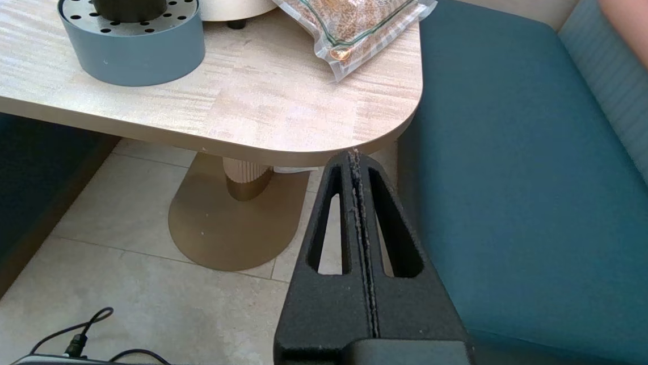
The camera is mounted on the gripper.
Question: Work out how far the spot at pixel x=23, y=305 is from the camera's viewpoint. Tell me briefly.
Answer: The spot at pixel x=23, y=305 sits about 84.0 cm away.

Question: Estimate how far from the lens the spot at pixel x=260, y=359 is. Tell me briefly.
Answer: Approximately 87.3 cm.

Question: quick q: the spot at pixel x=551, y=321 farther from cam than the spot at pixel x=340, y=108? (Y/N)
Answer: Y

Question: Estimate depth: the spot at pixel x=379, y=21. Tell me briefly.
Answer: About 38.5 cm.

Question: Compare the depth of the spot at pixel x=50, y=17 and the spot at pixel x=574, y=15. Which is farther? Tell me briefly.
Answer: I'd go with the spot at pixel x=574, y=15.

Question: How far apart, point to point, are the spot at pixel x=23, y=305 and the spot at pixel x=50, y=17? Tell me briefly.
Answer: It's about 78.0 cm.

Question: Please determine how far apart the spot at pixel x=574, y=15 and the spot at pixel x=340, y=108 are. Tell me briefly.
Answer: It comes to 119.0 cm.

